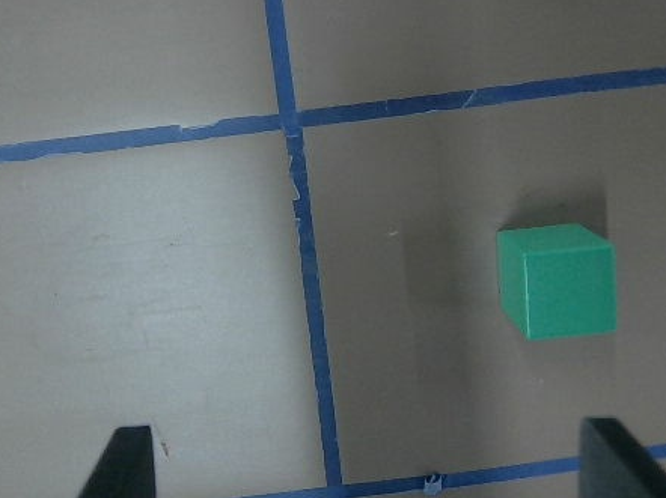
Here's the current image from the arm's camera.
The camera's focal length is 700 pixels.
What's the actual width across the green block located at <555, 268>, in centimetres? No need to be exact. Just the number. 7
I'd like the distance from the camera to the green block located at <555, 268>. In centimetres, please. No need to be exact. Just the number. 37
